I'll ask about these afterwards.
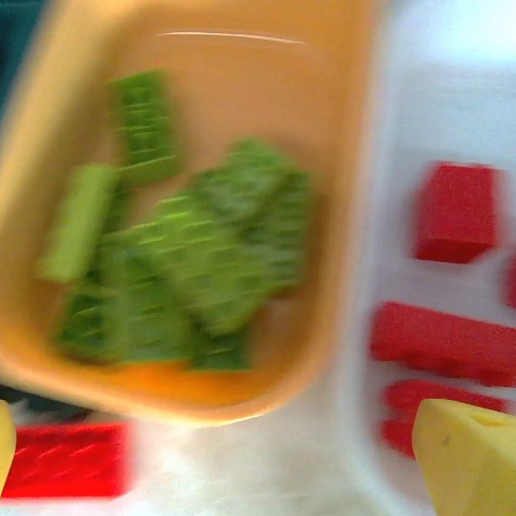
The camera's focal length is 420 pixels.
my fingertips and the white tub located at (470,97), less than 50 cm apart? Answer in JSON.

{"value": true}

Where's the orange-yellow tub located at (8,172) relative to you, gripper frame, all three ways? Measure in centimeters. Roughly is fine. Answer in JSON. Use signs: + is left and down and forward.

{"left_cm": 10, "down_cm": -2, "forward_cm": 13}

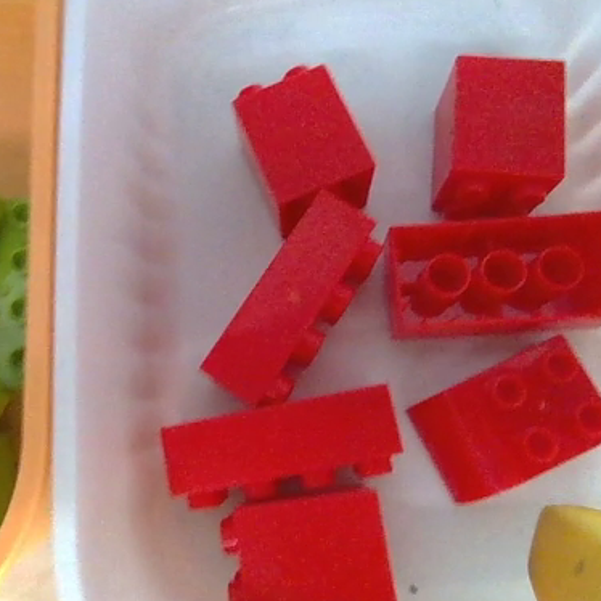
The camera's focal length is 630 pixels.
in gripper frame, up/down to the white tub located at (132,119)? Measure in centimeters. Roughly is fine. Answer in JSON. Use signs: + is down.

{"down_cm": -3}

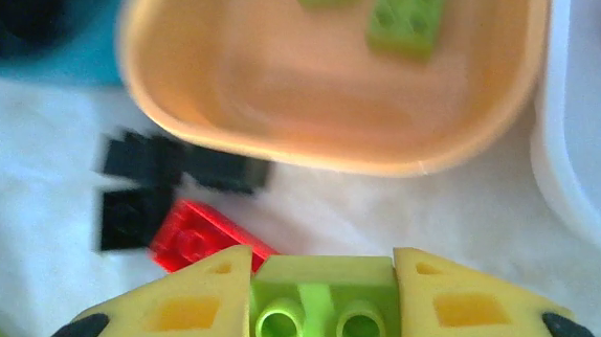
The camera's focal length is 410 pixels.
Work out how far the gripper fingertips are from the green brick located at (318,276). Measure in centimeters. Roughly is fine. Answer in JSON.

{"value_cm": 2}

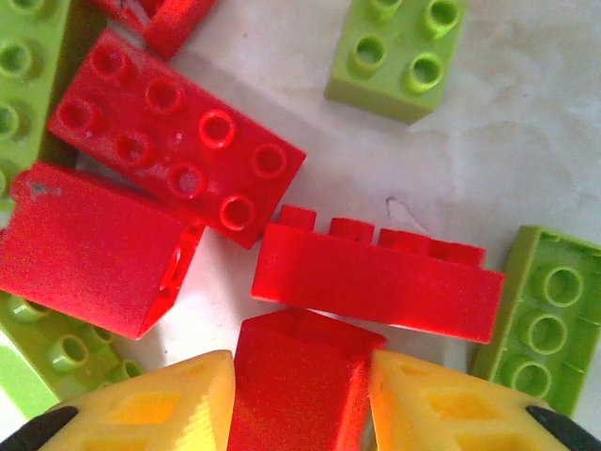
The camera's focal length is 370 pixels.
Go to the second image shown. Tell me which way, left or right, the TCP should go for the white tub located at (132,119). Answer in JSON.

{"value": "left"}

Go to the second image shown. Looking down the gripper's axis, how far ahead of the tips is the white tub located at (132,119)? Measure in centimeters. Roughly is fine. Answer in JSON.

{"value_cm": 15}

